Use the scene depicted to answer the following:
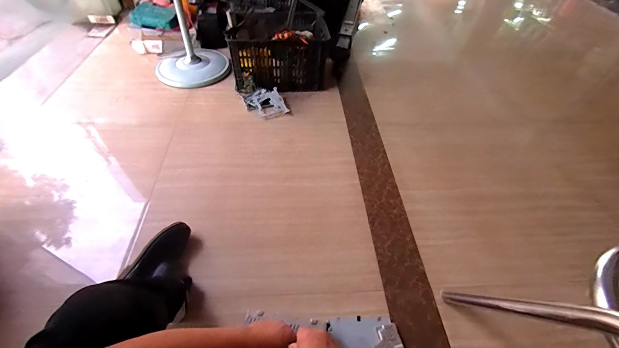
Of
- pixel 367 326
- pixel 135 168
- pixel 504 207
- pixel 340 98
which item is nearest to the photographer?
pixel 367 326

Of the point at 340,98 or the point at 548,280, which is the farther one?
the point at 340,98

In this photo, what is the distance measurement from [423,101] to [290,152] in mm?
889

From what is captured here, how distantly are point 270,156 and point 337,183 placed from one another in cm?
32.3

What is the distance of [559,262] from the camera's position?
37.73 inches

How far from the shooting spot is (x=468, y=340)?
0.796 meters

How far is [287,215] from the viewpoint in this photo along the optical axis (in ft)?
3.450

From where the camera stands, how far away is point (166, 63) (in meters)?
1.646

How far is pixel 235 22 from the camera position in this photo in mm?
1325

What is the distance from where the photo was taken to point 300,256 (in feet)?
3.079

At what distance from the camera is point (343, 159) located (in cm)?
123.2

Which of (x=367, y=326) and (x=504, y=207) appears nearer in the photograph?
(x=367, y=326)

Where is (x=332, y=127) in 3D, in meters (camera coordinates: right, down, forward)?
(0.112, -0.229, 1.369)

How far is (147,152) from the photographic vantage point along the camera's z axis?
4.194ft

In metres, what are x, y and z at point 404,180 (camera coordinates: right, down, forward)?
(0.397, 0.028, 1.173)

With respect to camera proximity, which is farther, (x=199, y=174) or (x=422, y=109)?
(x=422, y=109)

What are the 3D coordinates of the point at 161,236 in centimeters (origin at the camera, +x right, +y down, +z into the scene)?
(-46.6, 19.6, 87.9)

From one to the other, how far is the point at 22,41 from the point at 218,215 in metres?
2.152

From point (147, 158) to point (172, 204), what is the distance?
35.9 cm

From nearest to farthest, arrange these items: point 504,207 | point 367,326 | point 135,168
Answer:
1. point 367,326
2. point 504,207
3. point 135,168

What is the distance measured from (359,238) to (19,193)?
4.242 ft

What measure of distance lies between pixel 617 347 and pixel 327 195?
807mm

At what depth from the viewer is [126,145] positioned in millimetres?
1286
